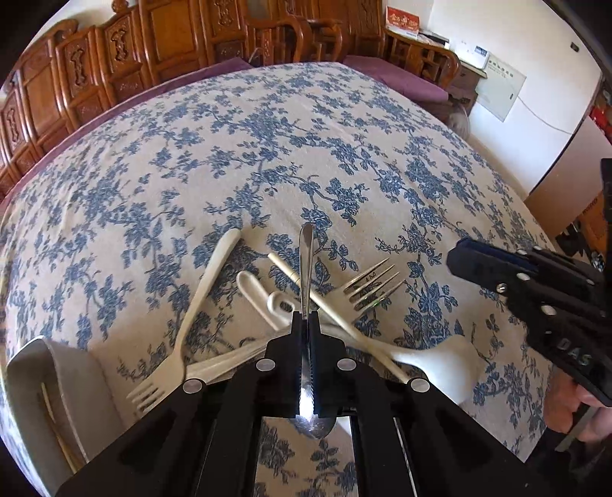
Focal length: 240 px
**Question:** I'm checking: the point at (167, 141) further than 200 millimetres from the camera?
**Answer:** yes

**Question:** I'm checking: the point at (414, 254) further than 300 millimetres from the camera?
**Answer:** no

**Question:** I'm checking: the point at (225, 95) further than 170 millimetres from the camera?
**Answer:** yes

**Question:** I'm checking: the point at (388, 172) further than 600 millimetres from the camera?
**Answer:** no

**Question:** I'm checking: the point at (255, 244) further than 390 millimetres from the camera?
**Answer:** no

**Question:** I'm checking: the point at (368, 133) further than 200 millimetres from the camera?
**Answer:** yes

